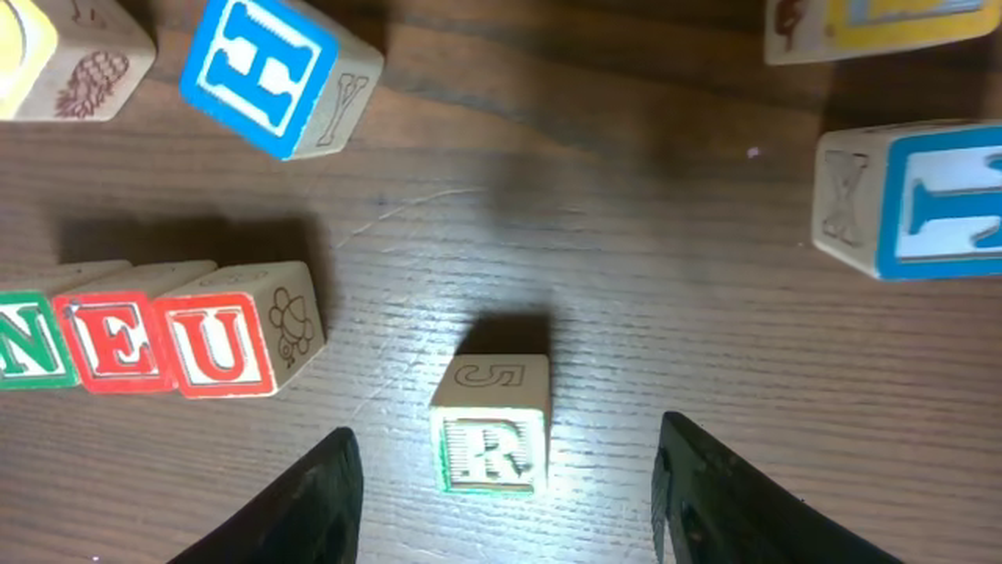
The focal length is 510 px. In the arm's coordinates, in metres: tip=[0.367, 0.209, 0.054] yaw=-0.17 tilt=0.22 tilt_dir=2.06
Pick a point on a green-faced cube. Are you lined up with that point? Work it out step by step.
Green-faced cube: pixel (492, 394)
Spot straight below the gripper: (525, 344)
Error right in the image ≈ -0.006 m
Error up in the image ≈ -0.006 m
Image right, in the arm's axes = (cos(yaw), sin(yaw)) = (cos(-0.17), sin(-0.17)) = (0.986, -0.169)
Image up, in the arm's axes = (-sin(yaw), cos(yaw)) = (0.169, 0.986)
Move = error right * image right + error up * image up = -0.006 * (0.986, -0.169) + (-0.006) * (0.169, 0.986) = (-0.007, -0.005) m
Goal = tip + move = (0.367, 0.209) + (-0.007, -0.005) = (0.360, 0.204) m
Length of the move = sqrt((-0.007)^2 + (-0.005)^2) = 0.009 m
Lined up (within 0.02 m)? 0.009 < 0.02, so yes
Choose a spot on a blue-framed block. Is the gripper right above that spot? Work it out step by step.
Blue-framed block: pixel (293, 46)
Spot straight below the gripper: (525, 344)
Error right in the image ≈ -0.048 m
Error up in the image ≈ 0.079 m
Image right, in the arm's axes = (cos(yaw), sin(yaw)) = (cos(-0.17), sin(-0.17)) = (0.986, -0.169)
Image up, in the arm's axes = (-sin(yaw), cos(yaw)) = (0.169, 0.986)
Move = error right * image right + error up * image up = -0.048 * (0.986, -0.169) + 0.079 * (0.169, 0.986) = (-0.034, 0.086) m
Goal = tip + move = (0.367, 0.209) + (-0.034, 0.086) = (0.333, 0.295) m
Length of the move = sqrt((-0.034)^2 + 0.086^2) = 0.092 m
Lined up (within 0.02 m)? 0.092 >= 0.02, so no
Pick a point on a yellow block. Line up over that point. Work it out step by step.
Yellow block: pixel (871, 24)
Spot straight below the gripper: (525, 344)
Error right in the image ≈ 0.066 m
Error up in the image ≈ 0.080 m
Image right, in the arm's axes = (cos(yaw), sin(yaw)) = (cos(-0.17), sin(-0.17)) = (0.986, -0.169)
Image up, in the arm's axes = (-sin(yaw), cos(yaw)) = (0.169, 0.986)
Move = error right * image right + error up * image up = 0.066 * (0.986, -0.169) + 0.080 * (0.169, 0.986) = (0.079, 0.068) m
Goal = tip + move = (0.367, 0.209) + (0.079, 0.068) = (0.446, 0.277) m
Length of the move = sqrt(0.079^2 + 0.068^2) = 0.104 m
Lined up to begin with (within 0.02 m)? 0.104 >= 0.02, so no
